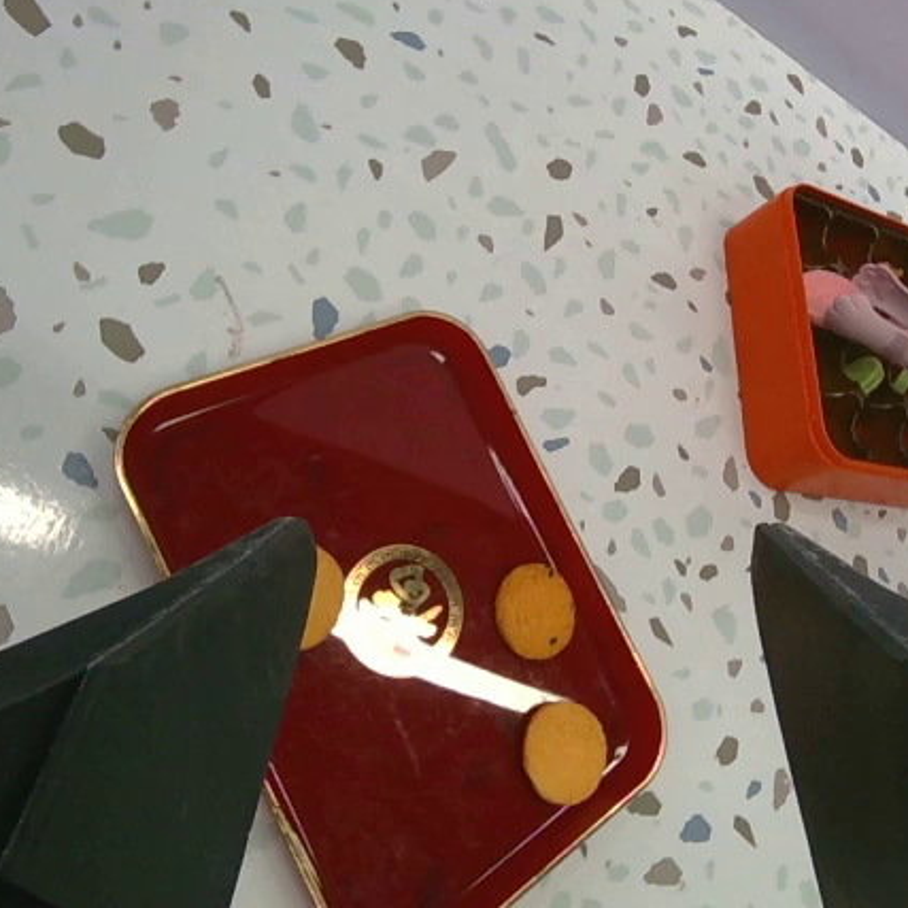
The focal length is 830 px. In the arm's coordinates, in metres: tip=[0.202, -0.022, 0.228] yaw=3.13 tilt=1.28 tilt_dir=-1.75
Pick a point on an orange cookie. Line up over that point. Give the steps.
Orange cookie: pixel (536, 611)
Going straight down, the gripper lands at: (273, 653)
Offset right in the picture ~ 0.113 m
Offset up in the picture ~ 0.024 m
Picture right, in the arm's axes = (cos(yaw), sin(yaw)) = (cos(3.13), sin(3.13)) = (-1.000, 0.012)
Picture up, in the arm's axes = (-sin(yaw), cos(yaw)) = (-0.012, -1.000)
Move = offset right * picture right + offset up * picture up = 0.113 * (-1.000, 0.012) + 0.024 * (-0.012, -1.000) = (-0.113, -0.023) m
Target = tip + move = (0.202, -0.022) + (-0.113, -0.023) = (0.089, -0.045) m
Length of the move = sqrt((-0.113)**2 + (-0.023)**2) = 0.115 m
Lined up to begin with (within 0.02 m)? 0.115 >= 0.02, so no
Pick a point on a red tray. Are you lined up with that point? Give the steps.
Red tray: pixel (377, 434)
Going straight down, the gripper lands at: (273, 653)
Offset right in the picture ~ 0.033 m
Offset up in the picture ~ 0.097 m
Picture right, in the arm's axes = (cos(yaw), sin(yaw)) = (cos(3.13), sin(3.13)) = (-1.000, 0.012)
Picture up, in the arm's axes = (-sin(yaw), cos(yaw)) = (-0.012, -1.000)
Move = offset right * picture right + offset up * picture up = 0.033 * (-1.000, 0.012) + 0.097 * (-0.012, -1.000) = (-0.034, -0.097) m
Target = tip + move = (0.202, -0.022) + (-0.034, -0.097) = (0.168, -0.119) m
Length of the move = sqrt((-0.034)**2 + (-0.097)**2) = 0.103 m
Lined up (within 0.02 m)? 0.103 >= 0.02, so no
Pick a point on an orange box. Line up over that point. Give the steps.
Orange box: pixel (806, 228)
Going straight down, the gripper lands at: (273, 653)
Offset right in the picture ~ 0.283 m
Offset up in the picture ~ 0.272 m
Picture right, in the arm's axes = (cos(yaw), sin(yaw)) = (cos(3.13), sin(3.13)) = (-1.000, 0.012)
Picture up, in the arm's axes = (-sin(yaw), cos(yaw)) = (-0.012, -1.000)
Move = offset right * picture right + offset up * picture up = 0.283 * (-1.000, 0.012) + 0.272 * (-0.012, -1.000) = (-0.286, -0.269) m
Target = tip + move = (0.202, -0.022) + (-0.286, -0.269) = (-0.084, -0.291) m
Length of the move = sqrt((-0.286)**2 + (-0.269)**2) = 0.393 m
Lined up to begin with (within 0.02 m)? 0.393 >= 0.02, so no
